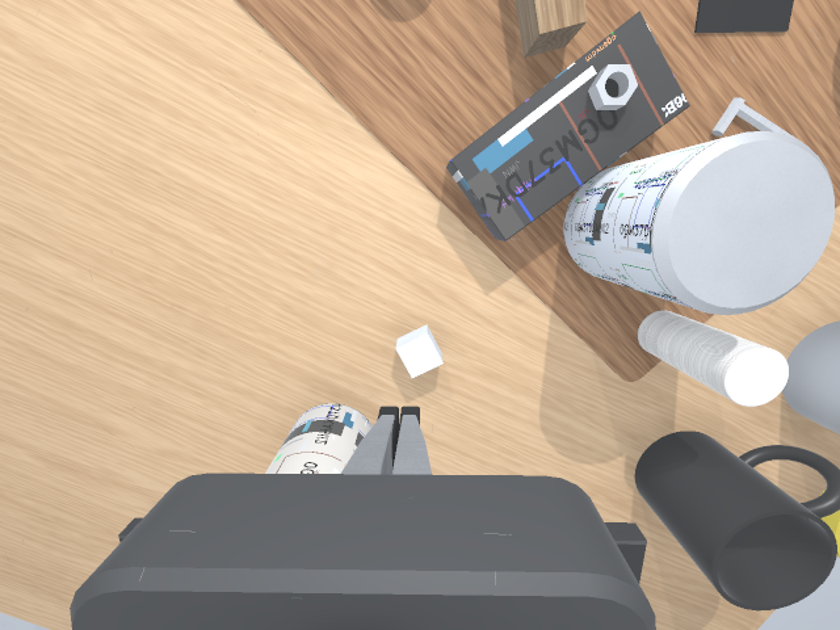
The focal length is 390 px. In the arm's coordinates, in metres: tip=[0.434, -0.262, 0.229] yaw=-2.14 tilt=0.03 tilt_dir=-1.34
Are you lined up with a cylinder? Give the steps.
Cylinder: at (715, 357)
Spot straight below the gripper: (408, 327)
Error right in the picture: about 0.167 m
Error up in the picture: about 0.002 m
Picture right, in the arm's axes = (cos(yaw), sin(yaw)) = (cos(-2.14), sin(-2.14)) = (-0.539, -0.842)
Picture up, in the arm's axes = (-sin(yaw), cos(yaw)) = (0.842, -0.539)
Move = error right * picture right + error up * picture up = 0.167 * (-0.539, -0.842) + 0.002 * (0.842, -0.539) = (-0.088, -0.142) m
Goal = tip + move = (0.434, -0.262) + (-0.088, -0.142) = (0.346, -0.404) m
Distance to move = sqrt((-0.088)^2 + (-0.142)^2) = 0.167 m
Lined up (within 0.02 m)? 0.167 >= 0.02, so no
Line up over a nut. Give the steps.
Nut: at (622, 82)
Spot straight below the gripper: (408, 327)
Error right in the picture: about 0.117 m
Error up in the picture: about 0.146 m
Picture right, in the arm's axes = (cos(yaw), sin(yaw)) = (cos(-2.14), sin(-2.14)) = (-0.539, -0.842)
Picture up, in the arm's axes = (-sin(yaw), cos(yaw)) = (0.842, -0.539)
Move = error right * picture right + error up * picture up = 0.117 * (-0.539, -0.842) + 0.146 * (0.842, -0.539) = (0.060, -0.177) m
Goal = tip + move = (0.434, -0.262) + (0.060, -0.177) = (0.494, -0.439) m
Distance to move = sqrt(0.060^2 + (-0.177)^2) = 0.187 m
Lined up before moving (within 0.02 m)? 0.187 >= 0.02, so no
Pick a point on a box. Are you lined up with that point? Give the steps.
Box: at (567, 133)
Spot straight below the gripper: (408, 327)
Error right in the picture: about 0.091 m
Error up in the picture: about 0.123 m
Picture right, in the arm's axes = (cos(yaw), sin(yaw)) = (cos(-2.14), sin(-2.14)) = (-0.539, -0.842)
Picture up, in the arm's axes = (-sin(yaw), cos(yaw)) = (0.842, -0.539)
Move = error right * picture right + error up * picture up = 0.091 * (-0.539, -0.842) + 0.123 * (0.842, -0.539) = (0.055, -0.143) m
Goal = tip + move = (0.434, -0.262) + (0.055, -0.143) = (0.489, -0.405) m
Distance to move = sqrt(0.055^2 + (-0.143)^2) = 0.153 m
Lined up (within 0.02 m)? 0.153 >= 0.02, so no
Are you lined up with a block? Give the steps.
Block: at (419, 351)
Spot straight below the gripper: (408, 327)
Error right in the picture: about 0.008 m
Error up in the picture: about -0.010 m
Picture right, in the arm's axes = (cos(yaw), sin(yaw)) = (cos(-2.14), sin(-2.14)) = (-0.539, -0.842)
Picture up, in the arm's axes = (-sin(yaw), cos(yaw)) = (0.842, -0.539)
Move = error right * picture right + error up * picture up = 0.008 * (-0.539, -0.842) + (-0.010) * (0.842, -0.539) = (-0.013, -0.001) m
Goal = tip + move = (0.434, -0.262) + (-0.013, -0.001) = (0.421, -0.263) m
Distance to move = sqrt((-0.013)^2 + (-0.001)^2) = 0.013 m
Lined up (within 0.02 m)? 0.013 < 0.02, so yes
